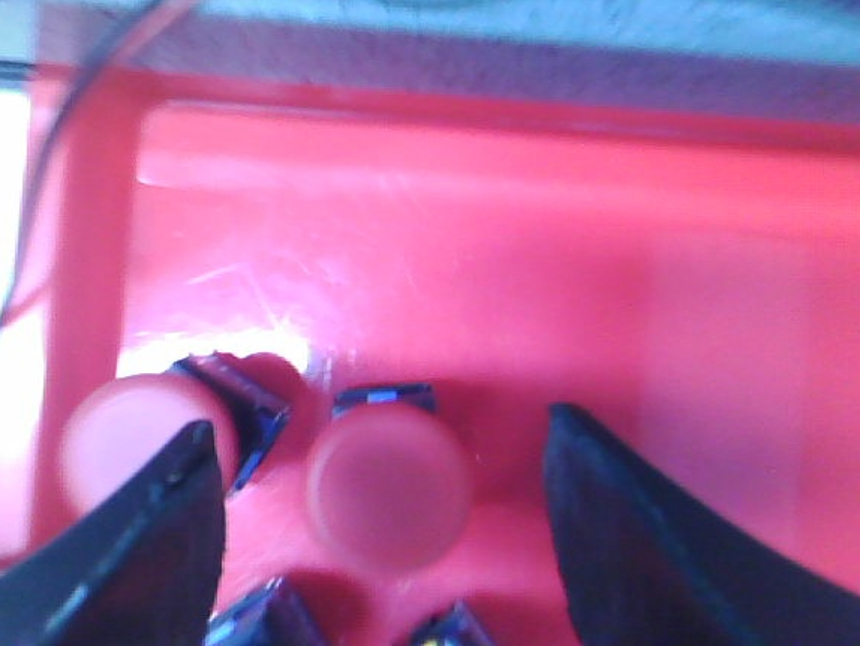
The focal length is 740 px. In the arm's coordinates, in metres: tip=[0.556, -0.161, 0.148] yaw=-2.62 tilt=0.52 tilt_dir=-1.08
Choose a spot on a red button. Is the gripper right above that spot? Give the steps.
Red button: at (388, 469)
Where the gripper would land: (389, 447)
Gap right in the picture ≈ 0.001 m
Gap up in the picture ≈ -0.005 m
Picture right, in the arm's axes = (cos(yaw), sin(yaw)) = (cos(-2.62), sin(-2.62)) = (-0.867, -0.498)
Picture up, in the arm's axes = (-sin(yaw), cos(yaw)) = (0.498, -0.867)
Move = gap right * picture right + gap up * picture up = 0.001 * (-0.867, -0.498) + (-0.005) * (0.498, -0.867) = (-0.003, 0.004) m
New position = tip + move = (0.556, -0.161) + (-0.003, 0.004) = (0.553, -0.157) m
Distance to move = sqrt((-0.003)^2 + 0.004^2) = 0.005 m
Lined up (within 0.02 m)? 0.005 < 0.02, so yes
